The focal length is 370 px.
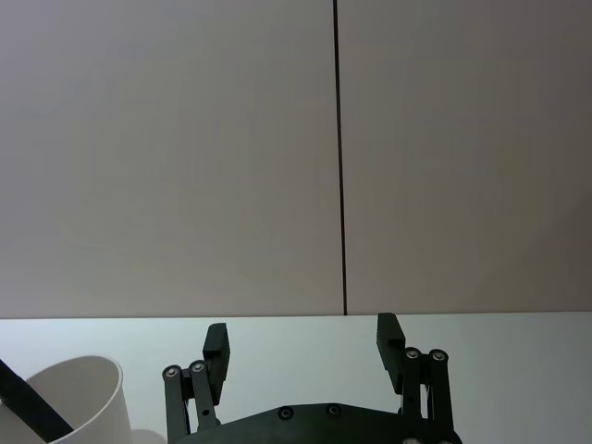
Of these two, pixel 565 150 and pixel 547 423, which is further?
pixel 565 150

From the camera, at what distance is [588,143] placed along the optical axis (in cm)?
38.6

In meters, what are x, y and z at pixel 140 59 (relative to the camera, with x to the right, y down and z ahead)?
(-0.173, -0.183, 0.406)

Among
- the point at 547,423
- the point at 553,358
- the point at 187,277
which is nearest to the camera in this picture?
the point at 547,423

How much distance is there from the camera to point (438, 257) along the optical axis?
45.9cm

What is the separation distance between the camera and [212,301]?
0.527 metres

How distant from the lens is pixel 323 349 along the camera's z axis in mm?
455

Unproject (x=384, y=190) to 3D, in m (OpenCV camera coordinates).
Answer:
(0.107, -0.038, 0.433)

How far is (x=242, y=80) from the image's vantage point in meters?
0.402

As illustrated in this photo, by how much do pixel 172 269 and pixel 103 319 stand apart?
154 millimetres

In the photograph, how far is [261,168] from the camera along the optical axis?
1.445 feet

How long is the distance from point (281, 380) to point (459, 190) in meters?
0.302

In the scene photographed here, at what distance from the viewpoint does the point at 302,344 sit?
46.6 cm

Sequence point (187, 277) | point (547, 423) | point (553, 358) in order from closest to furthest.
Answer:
1. point (547, 423)
2. point (553, 358)
3. point (187, 277)

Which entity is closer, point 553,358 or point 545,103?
point 545,103

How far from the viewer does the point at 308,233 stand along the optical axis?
46.7cm

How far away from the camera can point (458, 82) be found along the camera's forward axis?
0.378 metres

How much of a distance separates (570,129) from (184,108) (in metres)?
0.423

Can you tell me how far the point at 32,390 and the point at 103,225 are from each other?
27.0 cm

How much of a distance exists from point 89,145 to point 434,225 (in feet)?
1.441

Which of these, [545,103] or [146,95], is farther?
[146,95]

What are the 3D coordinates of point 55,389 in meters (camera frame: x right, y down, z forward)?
(-0.201, 0.141, 0.303)

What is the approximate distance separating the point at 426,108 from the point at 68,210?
1.557 feet
